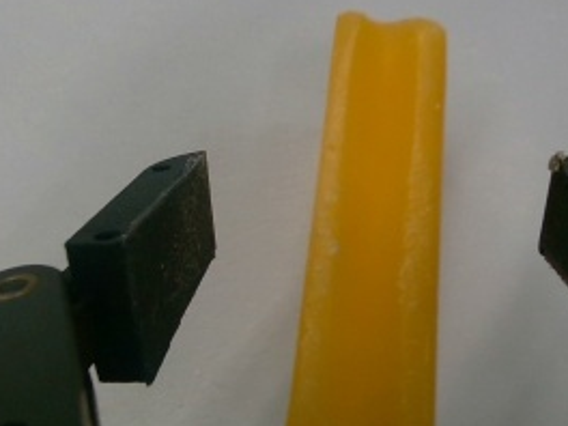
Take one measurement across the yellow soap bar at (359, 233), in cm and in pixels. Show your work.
Physical span ≈ 2.8 cm
Endpoints: (313, 232), (437, 236)
Apparent span = sqrt((437 - 313)^2 + (236 - 232)^2) = 124 px
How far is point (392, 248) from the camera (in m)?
0.100
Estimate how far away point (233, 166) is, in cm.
17.8
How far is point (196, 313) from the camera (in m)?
0.161
